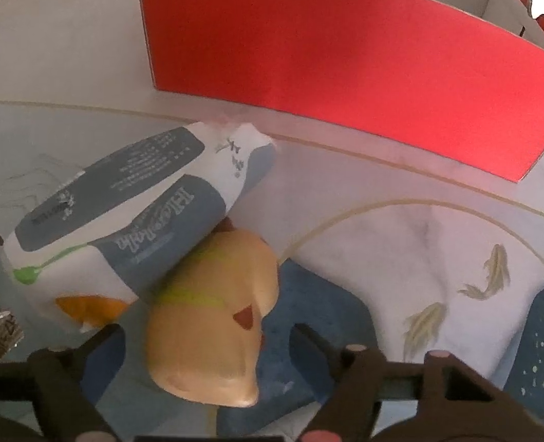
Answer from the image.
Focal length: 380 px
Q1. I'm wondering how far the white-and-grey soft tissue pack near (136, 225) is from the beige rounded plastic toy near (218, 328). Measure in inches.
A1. Roughly 1.7 in.

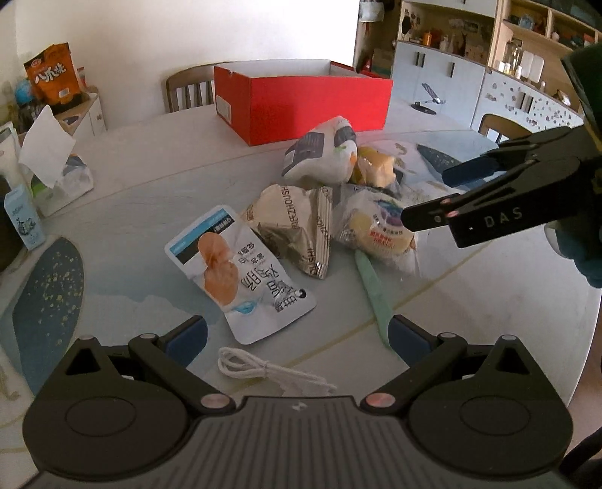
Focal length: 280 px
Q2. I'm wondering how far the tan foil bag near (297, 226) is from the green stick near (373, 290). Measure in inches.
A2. Roughly 3.2 in.

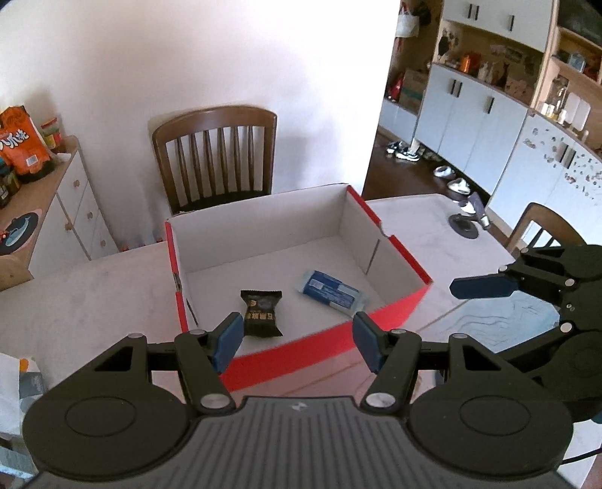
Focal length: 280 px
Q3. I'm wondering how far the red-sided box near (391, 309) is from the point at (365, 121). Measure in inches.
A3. Roughly 46.9 in.

